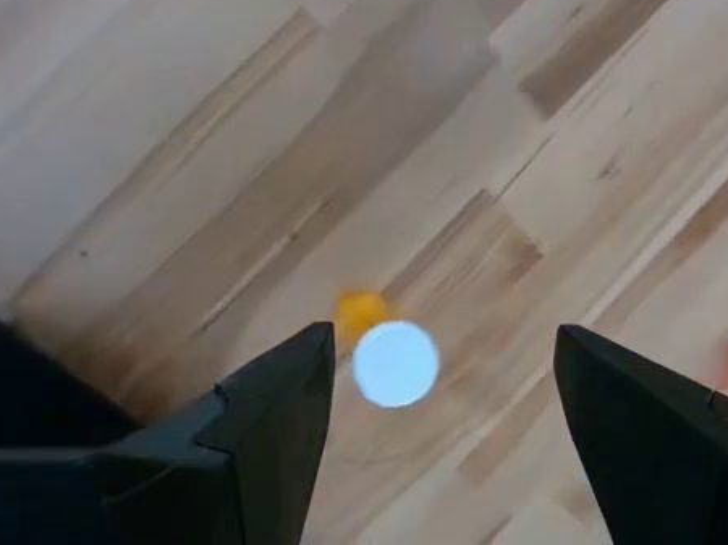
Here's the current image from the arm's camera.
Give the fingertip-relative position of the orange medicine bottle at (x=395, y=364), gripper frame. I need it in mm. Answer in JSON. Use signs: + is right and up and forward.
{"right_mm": -15, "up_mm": -40, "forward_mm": 60}
